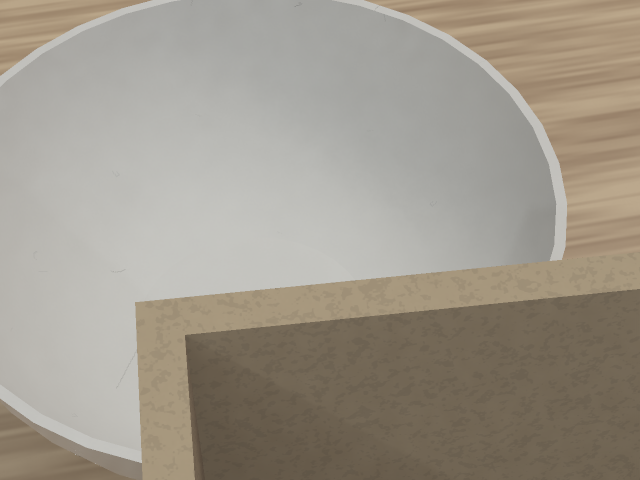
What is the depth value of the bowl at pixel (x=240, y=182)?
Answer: 48.2 centimetres.
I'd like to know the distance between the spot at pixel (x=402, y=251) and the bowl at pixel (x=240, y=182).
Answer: 6.0 centimetres.
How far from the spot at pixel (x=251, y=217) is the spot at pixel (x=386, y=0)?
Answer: 12.5 centimetres.
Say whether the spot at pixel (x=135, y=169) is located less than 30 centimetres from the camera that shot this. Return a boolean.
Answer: False
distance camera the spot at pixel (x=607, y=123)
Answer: 51.4 centimetres.
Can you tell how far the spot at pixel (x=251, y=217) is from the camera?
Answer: 47.9 centimetres.
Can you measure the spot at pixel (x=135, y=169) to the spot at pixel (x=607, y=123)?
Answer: 16.7 centimetres.
